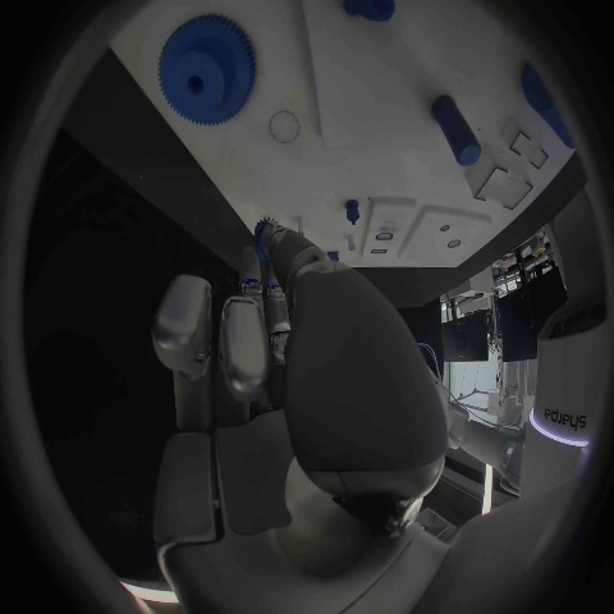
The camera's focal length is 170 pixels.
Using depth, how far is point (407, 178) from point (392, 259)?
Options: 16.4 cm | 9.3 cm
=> 16.4 cm
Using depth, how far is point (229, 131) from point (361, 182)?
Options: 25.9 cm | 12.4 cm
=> 12.4 cm
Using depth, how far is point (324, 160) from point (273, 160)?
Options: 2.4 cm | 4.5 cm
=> 4.5 cm
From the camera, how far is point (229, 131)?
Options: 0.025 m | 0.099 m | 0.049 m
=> 0.099 m
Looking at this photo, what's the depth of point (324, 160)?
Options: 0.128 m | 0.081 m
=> 0.128 m
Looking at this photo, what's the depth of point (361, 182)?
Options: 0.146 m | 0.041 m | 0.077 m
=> 0.146 m
